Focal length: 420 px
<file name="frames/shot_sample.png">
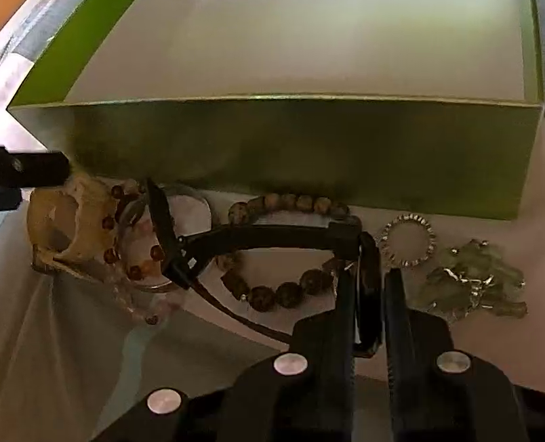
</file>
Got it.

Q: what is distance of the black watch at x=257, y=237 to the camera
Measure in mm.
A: 141 mm
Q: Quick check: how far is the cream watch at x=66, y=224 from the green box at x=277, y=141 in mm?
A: 170 mm
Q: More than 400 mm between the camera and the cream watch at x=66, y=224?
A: No
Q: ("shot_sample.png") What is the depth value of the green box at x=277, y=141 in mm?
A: 150 mm
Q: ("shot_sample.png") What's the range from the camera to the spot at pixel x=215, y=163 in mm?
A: 183 mm
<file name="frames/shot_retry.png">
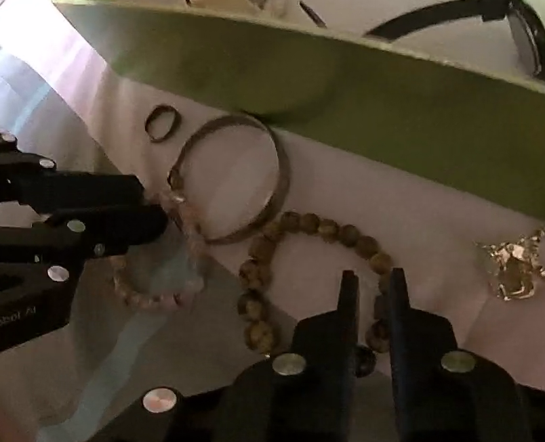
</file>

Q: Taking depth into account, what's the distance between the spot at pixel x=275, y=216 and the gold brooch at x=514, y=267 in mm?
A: 92 mm
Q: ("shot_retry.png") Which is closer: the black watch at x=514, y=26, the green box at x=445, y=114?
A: The green box
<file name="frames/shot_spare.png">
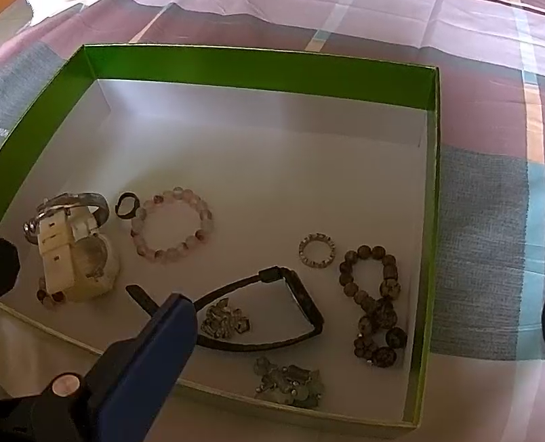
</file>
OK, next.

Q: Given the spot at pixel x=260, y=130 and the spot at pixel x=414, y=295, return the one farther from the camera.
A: The spot at pixel x=260, y=130
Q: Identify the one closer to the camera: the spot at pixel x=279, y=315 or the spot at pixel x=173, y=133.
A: The spot at pixel x=279, y=315
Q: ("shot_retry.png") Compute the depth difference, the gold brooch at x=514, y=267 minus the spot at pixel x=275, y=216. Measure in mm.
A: -42 mm
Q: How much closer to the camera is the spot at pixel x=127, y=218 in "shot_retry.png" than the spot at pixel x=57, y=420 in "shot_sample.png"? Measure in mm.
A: 31 mm
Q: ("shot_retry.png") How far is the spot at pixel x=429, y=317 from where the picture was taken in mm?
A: 94 mm
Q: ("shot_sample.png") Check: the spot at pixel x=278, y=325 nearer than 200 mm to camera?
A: Yes
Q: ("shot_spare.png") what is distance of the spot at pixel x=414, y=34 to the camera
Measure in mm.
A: 366 mm
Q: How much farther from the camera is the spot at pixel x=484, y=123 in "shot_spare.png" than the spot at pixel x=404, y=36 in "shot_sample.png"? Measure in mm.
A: 76 mm
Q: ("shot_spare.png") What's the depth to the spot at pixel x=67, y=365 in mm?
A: 228 mm
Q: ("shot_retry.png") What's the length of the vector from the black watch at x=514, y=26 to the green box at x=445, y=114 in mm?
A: 75 mm
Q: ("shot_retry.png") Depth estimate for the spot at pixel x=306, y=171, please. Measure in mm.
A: 166 mm
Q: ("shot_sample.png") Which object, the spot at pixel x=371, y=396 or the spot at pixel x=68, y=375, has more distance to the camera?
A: The spot at pixel x=68, y=375
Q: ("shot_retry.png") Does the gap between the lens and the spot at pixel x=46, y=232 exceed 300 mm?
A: No
